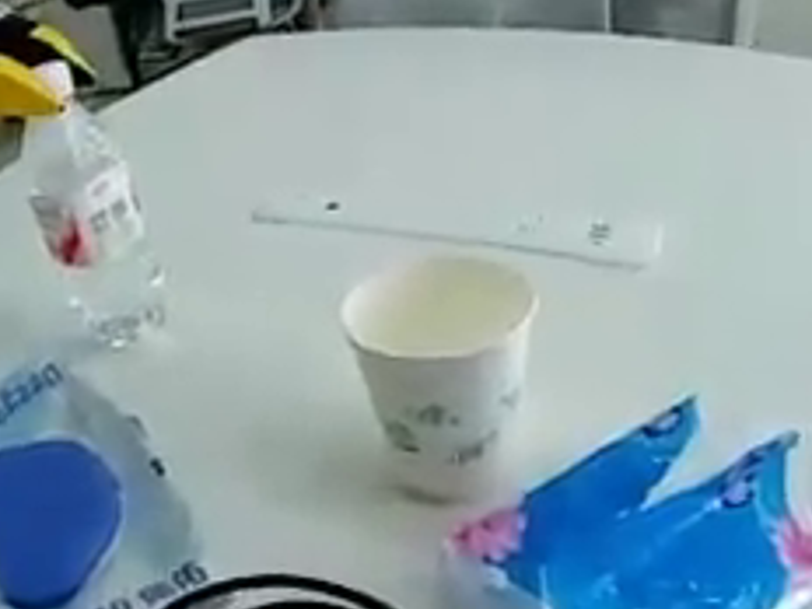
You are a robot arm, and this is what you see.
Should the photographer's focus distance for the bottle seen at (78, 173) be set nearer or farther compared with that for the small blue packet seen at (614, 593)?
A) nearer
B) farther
B)
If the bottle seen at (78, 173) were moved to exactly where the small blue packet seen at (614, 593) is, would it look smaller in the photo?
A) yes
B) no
B)
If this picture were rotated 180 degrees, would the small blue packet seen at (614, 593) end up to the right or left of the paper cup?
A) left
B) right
A)
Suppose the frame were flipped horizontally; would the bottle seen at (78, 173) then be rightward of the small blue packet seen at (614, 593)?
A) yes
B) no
A)
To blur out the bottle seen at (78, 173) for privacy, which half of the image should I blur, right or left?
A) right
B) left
B)
